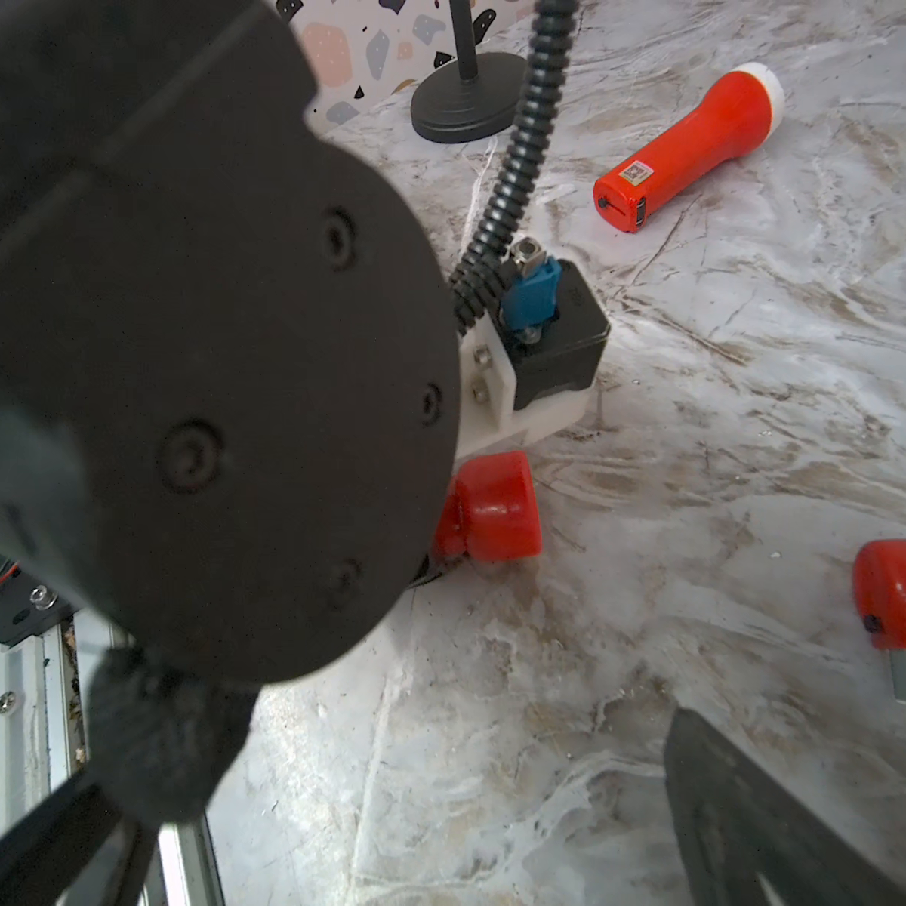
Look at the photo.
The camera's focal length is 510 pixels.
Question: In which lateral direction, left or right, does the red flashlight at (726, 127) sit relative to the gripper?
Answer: I'd say right.

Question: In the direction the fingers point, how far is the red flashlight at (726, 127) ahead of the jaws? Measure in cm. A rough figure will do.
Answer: Approximately 31 cm.

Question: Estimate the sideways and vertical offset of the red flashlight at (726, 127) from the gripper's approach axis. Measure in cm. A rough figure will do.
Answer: You'd move 19 cm to the right and 11 cm up.

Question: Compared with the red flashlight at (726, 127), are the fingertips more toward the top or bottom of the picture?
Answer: The fingertips are closer to the bottom edge than the red flashlight at (726, 127).

